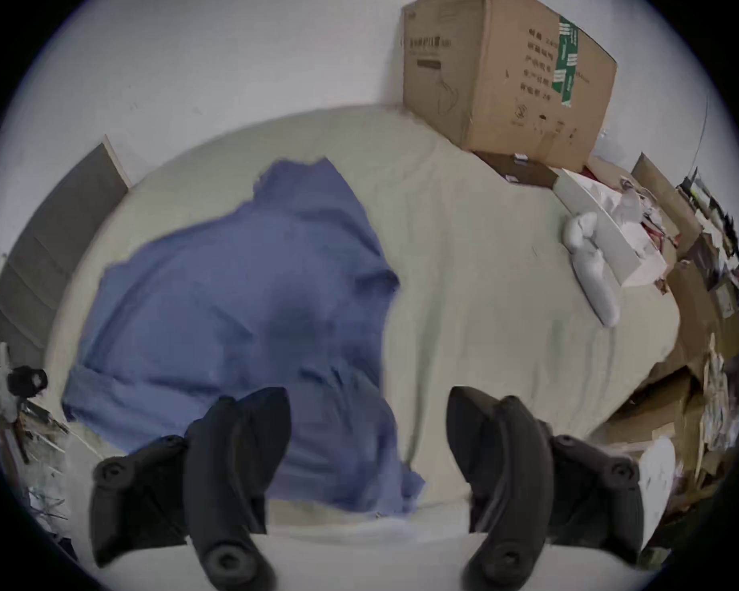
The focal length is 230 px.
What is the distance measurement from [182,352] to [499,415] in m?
0.29

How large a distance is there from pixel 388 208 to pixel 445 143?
0.34 metres

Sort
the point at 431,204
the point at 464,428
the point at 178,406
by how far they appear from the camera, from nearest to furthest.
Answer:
the point at 464,428 → the point at 178,406 → the point at 431,204

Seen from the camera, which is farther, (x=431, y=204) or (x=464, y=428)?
(x=431, y=204)

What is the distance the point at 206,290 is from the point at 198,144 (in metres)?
1.03

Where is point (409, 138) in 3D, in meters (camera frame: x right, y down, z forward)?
(0.103, -0.396, 0.482)

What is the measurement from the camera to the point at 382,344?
0.21 meters

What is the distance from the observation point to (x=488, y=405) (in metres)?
0.08

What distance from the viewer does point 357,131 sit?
51.7 centimetres

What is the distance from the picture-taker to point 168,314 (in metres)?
0.22

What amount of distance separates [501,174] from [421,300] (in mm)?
384

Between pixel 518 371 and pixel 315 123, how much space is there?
82.6 cm

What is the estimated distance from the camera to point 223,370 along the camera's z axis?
0.625ft

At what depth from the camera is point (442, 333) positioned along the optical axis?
21.3 cm

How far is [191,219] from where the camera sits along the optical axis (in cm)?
34.2

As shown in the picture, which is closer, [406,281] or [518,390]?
[518,390]

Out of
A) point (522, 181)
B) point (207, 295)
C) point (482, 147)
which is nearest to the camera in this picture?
point (207, 295)

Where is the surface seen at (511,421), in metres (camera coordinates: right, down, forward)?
(0.052, 0.046, 0.065)

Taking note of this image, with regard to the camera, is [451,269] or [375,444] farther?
[451,269]

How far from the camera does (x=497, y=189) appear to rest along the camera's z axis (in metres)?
0.36

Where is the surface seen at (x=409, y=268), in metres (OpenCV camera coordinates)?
(0.046, -0.031, 0.257)

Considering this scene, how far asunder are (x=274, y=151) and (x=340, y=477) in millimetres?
646

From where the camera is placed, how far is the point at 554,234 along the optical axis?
293mm
